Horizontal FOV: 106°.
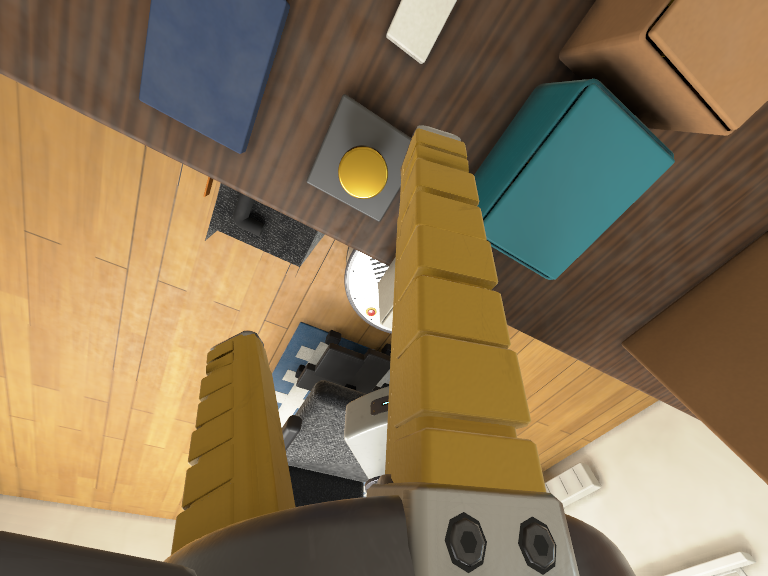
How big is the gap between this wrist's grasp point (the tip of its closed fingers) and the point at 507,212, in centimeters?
33.8

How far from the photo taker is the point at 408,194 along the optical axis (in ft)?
0.253

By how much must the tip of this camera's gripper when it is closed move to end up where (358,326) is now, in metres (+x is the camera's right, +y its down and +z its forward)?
(-0.138, 0.204, 1.482)

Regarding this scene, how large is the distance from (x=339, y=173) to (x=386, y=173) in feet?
0.213

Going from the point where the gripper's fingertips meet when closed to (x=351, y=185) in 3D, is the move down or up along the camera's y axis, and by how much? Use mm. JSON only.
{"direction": "up", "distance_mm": 155}

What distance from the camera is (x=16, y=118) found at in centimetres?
103.5

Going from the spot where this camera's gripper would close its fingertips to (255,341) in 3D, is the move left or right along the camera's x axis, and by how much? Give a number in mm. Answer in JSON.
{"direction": "left", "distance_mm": 55}

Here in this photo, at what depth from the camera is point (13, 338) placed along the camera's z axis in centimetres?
155.4

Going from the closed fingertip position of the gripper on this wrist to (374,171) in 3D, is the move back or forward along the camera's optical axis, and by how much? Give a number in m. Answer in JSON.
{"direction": "forward", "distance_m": 0.263}

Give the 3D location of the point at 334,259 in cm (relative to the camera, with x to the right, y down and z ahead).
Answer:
(-23.6, -13.6, 139.4)

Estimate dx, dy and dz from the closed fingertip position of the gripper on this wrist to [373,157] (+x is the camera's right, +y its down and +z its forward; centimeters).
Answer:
(-1.1, -18.6, 25.3)

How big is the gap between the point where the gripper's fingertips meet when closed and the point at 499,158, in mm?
402

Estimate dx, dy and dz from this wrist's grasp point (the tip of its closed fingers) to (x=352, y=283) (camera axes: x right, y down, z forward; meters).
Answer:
(-0.124, -0.028, 1.040)

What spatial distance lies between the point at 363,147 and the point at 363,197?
66 mm

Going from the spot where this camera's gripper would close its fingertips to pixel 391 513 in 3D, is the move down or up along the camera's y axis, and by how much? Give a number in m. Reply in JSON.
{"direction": "down", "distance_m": 0.016}

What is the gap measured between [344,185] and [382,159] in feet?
0.208

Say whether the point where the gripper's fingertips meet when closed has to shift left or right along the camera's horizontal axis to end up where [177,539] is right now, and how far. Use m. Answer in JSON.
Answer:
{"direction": "left", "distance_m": 0.046}

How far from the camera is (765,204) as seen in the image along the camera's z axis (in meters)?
0.554

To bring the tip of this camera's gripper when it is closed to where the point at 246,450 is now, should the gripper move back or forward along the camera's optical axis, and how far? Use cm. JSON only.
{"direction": "back", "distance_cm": 5.5}

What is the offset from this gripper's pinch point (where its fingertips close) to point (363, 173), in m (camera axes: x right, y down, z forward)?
(-0.025, -0.169, 0.264)
